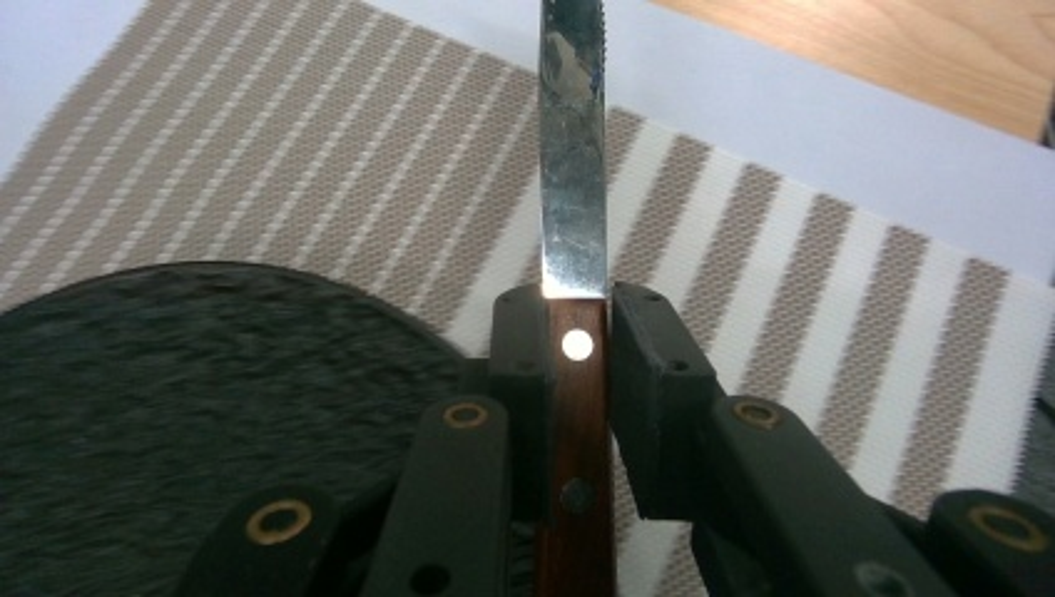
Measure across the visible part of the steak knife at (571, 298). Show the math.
Real size ≈ 1.0 cm
Opposite edges: (546, 298), (605, 298)
Apparent size = 605 - 546 = 59 px
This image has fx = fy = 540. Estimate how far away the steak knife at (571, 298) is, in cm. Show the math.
Distance from the camera = focal length · real size / apparent size = 540 · 1.0 / 59 = 9.2 cm
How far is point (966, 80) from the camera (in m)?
0.192
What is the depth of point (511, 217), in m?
0.163
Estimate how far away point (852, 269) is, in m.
0.155
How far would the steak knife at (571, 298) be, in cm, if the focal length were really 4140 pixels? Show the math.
Distance from the camera = focal length · real size / apparent size = 4140 · 1.0 / 59 = 70.2 cm
